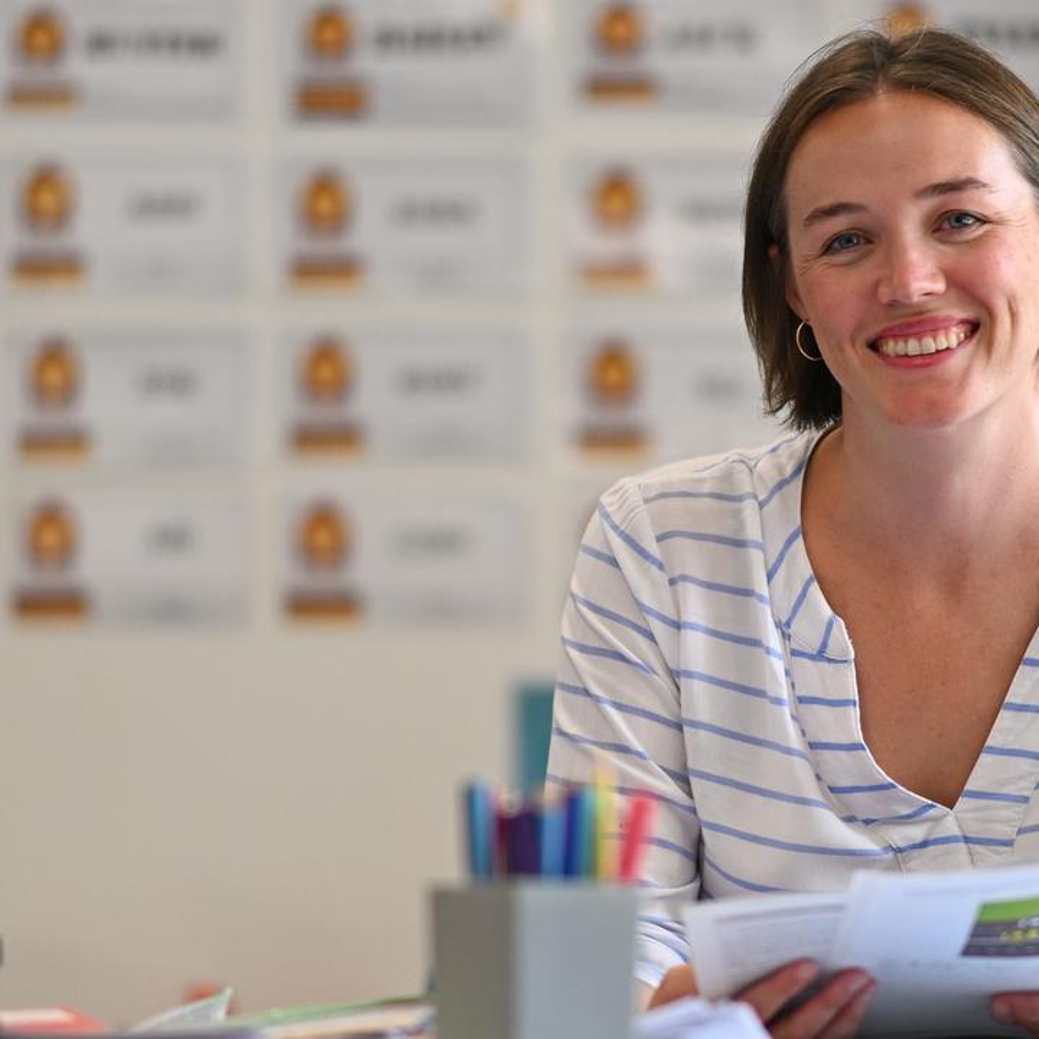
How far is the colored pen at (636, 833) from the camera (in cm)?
187.3
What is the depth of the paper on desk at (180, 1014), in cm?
221.6
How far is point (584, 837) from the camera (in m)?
1.809
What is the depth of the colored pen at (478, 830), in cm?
179.7
